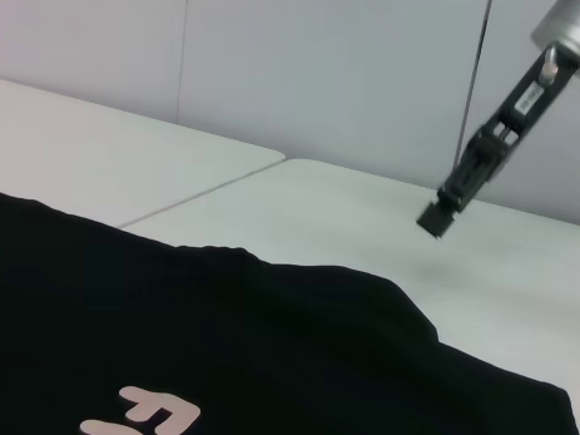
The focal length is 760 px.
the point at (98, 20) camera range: 977 millimetres
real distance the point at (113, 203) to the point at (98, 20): 392 millimetres
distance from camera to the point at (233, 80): 927 millimetres
